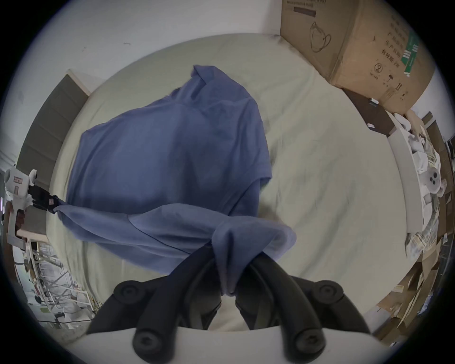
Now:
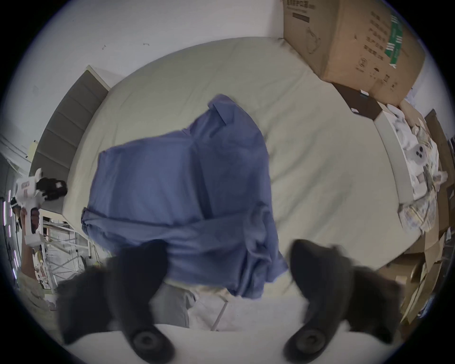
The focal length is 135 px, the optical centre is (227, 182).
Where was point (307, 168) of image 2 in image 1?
[322, 218]
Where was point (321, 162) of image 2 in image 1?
[340, 207]
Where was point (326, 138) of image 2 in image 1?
[345, 169]
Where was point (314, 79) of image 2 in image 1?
[322, 81]
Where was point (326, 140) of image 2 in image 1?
[345, 172]
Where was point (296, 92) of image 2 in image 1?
[304, 98]
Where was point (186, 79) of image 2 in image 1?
[160, 82]
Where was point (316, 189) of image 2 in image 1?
[330, 246]
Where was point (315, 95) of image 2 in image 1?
[327, 103]
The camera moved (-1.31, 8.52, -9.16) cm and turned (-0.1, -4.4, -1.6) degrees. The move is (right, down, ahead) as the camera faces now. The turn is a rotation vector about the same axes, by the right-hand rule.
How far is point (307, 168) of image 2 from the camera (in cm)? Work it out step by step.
Match in image 1: (322, 218)
Lens distortion: too large to triangulate
Depth ≈ 24.0 cm
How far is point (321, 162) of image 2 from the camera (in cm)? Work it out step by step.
Match in image 1: (340, 207)
Lens distortion: too large to triangulate
Depth ≈ 23.7 cm
